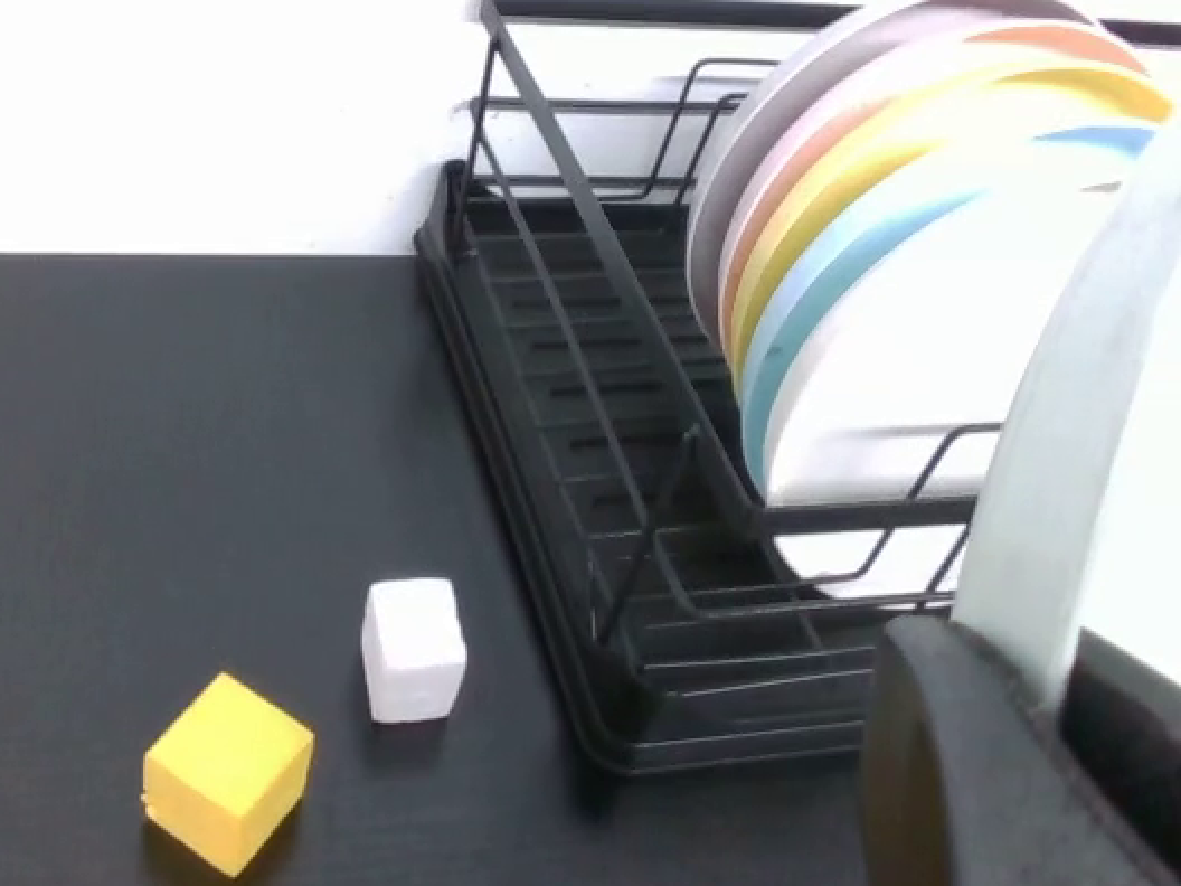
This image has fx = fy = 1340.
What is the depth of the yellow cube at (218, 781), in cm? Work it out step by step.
Actual size ≈ 4.8 cm
Edges: (178, 837), (275, 705)
Size in pixels = √((275 - 178)² + (837 - 705)²) = 164 px
Distance = focal length · actual size / size in pixels = 1340 · 4.8 / 164 = 39.2 cm
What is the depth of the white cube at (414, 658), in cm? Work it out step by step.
Actual size ≈ 4.8 cm
Edges: (414, 580), (414, 721)
Size in pixels = 721 - 580 = 141 px
Distance = focal length · actual size / size in pixels = 1340 · 4.8 / 141 = 45.6 cm
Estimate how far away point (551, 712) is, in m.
0.49
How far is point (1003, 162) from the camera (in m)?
0.45
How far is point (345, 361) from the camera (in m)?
0.61
